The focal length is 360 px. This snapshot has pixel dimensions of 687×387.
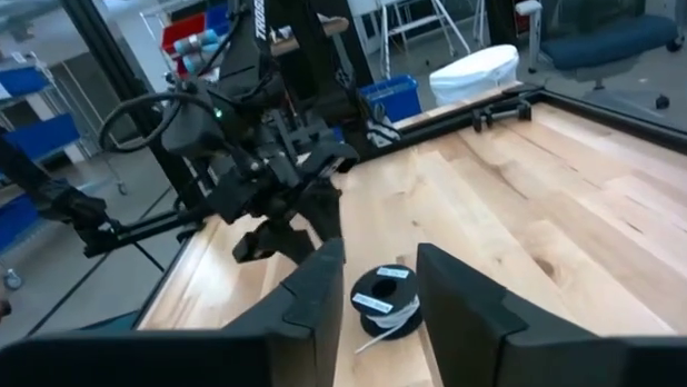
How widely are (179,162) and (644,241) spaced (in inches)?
28.36

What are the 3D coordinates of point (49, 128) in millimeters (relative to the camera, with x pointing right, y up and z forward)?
(-2944, 652, 3615)

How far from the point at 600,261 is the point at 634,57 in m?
1.92

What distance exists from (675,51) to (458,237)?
3.27 metres

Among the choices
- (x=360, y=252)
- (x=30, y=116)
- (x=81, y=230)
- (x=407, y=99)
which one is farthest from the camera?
(x=30, y=116)

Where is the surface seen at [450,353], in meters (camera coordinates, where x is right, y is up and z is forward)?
(0.024, -0.035, 0.079)

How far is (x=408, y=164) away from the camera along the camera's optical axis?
64.7 cm

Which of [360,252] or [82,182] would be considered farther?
[82,182]

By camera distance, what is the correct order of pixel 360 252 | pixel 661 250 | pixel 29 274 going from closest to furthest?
pixel 661 250, pixel 360 252, pixel 29 274

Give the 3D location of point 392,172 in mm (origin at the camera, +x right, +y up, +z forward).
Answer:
(88, 36, 637)

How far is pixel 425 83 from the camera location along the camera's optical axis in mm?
3637

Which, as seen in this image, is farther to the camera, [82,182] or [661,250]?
[82,182]

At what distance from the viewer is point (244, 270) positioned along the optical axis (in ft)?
1.72

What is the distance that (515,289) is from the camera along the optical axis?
1.085ft

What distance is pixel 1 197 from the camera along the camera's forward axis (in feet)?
11.45

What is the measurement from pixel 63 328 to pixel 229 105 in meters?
2.47

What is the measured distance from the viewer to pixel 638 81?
2.30 m

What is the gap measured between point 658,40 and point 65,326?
343.3 centimetres

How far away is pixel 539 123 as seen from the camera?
2.000 feet

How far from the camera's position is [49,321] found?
222.4cm

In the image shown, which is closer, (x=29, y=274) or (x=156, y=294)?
(x=156, y=294)

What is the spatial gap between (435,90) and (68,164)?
18.665 ft

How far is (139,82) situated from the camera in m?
0.65
